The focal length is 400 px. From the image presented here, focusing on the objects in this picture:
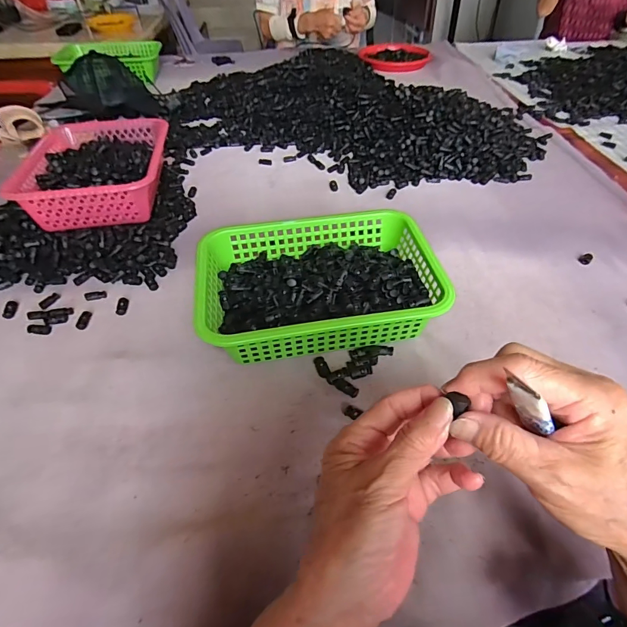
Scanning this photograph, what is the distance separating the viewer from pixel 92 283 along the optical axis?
63.9cm

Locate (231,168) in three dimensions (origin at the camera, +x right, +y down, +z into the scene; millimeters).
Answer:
(-175, -310, 916)

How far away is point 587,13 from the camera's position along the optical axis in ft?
6.729

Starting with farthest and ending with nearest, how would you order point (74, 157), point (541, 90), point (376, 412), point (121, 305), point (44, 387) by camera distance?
point (541, 90)
point (74, 157)
point (121, 305)
point (44, 387)
point (376, 412)

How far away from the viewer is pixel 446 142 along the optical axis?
86.4cm

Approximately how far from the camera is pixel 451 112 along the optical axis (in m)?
0.905

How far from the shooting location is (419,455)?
0.666 ft

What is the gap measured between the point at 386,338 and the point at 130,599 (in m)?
0.363

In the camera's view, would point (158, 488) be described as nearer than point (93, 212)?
Yes

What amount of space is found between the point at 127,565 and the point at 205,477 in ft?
0.313

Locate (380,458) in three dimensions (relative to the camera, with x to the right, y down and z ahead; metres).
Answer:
(0.035, 0.075, 0.202)

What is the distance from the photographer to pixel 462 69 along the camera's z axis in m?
1.445

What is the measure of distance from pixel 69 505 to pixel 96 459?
0.047m

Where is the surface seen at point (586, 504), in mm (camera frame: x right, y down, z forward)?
(132, 92, 181)

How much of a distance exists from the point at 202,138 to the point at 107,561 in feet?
3.165

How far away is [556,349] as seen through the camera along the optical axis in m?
0.489

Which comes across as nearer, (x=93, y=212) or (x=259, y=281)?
(x=259, y=281)

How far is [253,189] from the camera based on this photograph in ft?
2.777

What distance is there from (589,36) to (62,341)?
9.237ft

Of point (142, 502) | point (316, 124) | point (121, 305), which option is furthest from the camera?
point (316, 124)

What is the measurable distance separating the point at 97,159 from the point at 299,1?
4.389ft

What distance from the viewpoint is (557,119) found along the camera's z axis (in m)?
1.128
